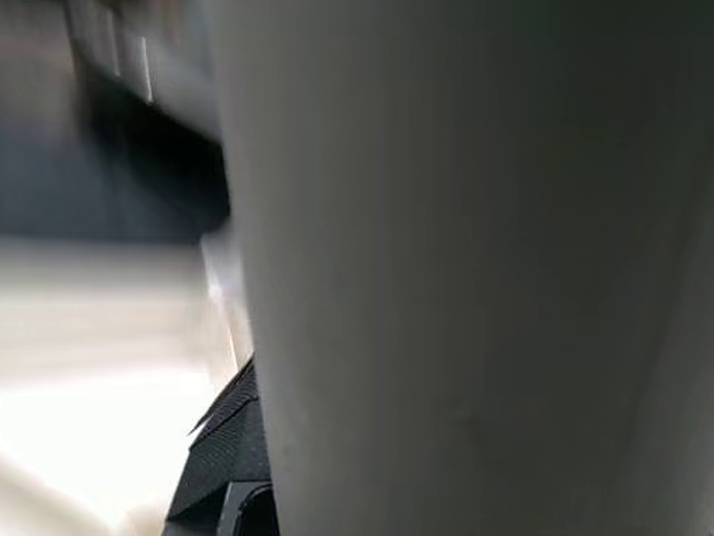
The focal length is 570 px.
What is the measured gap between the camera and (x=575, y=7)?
40 mm

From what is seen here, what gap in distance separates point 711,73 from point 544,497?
0.04 meters

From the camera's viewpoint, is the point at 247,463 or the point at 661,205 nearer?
the point at 661,205

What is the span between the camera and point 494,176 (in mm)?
45

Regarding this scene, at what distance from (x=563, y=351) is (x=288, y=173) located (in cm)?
2.8

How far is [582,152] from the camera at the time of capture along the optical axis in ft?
0.14

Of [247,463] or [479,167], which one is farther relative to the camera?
[247,463]

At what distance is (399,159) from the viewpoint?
47 mm

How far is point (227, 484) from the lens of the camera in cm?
6.7

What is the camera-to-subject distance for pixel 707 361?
1.96 inches

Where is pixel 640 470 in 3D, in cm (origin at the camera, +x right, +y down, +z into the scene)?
(2.7, 1.9, 5.3)

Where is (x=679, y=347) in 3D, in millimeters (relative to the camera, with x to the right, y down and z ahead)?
(28, 7, 48)

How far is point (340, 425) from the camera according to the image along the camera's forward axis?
5.6 cm

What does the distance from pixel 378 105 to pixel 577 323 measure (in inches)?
0.95

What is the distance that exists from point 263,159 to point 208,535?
0.144 feet

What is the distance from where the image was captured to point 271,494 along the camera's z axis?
6.5 cm

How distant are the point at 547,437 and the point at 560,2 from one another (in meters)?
0.04

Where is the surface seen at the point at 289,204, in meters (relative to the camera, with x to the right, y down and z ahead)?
(-0.006, -0.006, 0.052)

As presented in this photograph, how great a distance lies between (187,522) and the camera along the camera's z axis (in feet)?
0.22

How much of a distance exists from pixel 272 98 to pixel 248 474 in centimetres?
4.3
